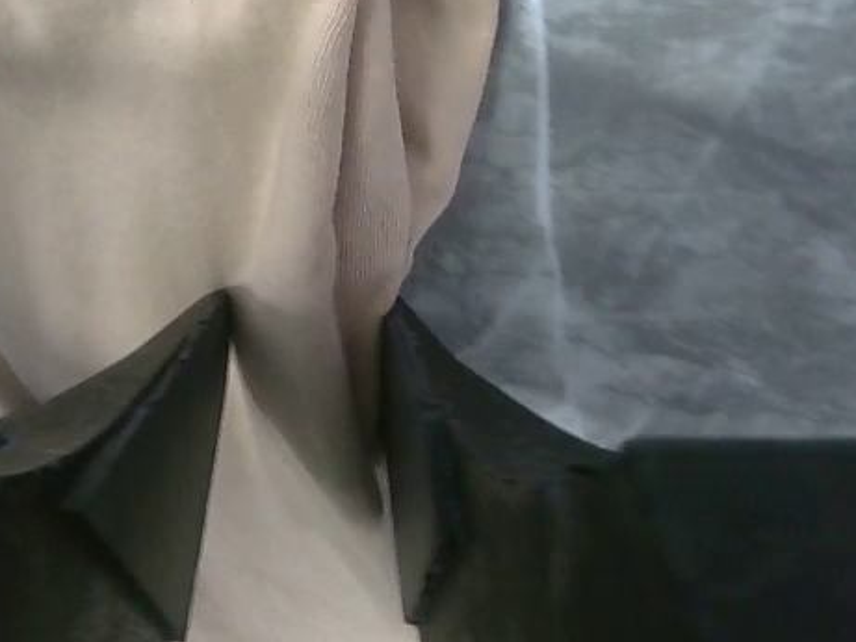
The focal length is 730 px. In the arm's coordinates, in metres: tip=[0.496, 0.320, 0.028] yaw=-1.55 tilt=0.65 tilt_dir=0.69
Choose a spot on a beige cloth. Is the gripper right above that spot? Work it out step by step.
Beige cloth: pixel (86, 54)
Spot straight below the gripper: (300, 313)
Error right in the image ≈ -0.036 m
Error up in the image ≈ 0.052 m
Image right, in the arm's axes = (cos(yaw), sin(yaw)) = (cos(-1.55), sin(-1.55)) = (0.021, -1.000)
Image up, in the arm's axes = (-sin(yaw), cos(yaw)) = (1.000, 0.021)
Move = error right × image right + error up × image up = -0.036 × (0.021, -1.000) + 0.052 × (1.000, 0.021) = (0.051, 0.037) m
Target = tip + move = (0.496, 0.320) + (0.051, 0.037) = (0.547, 0.357) m
Length of the move = √(0.051² + 0.037²) = 0.063 m
Lined up (within 0.02 m)? 0.063 ≥ 0.02, so no
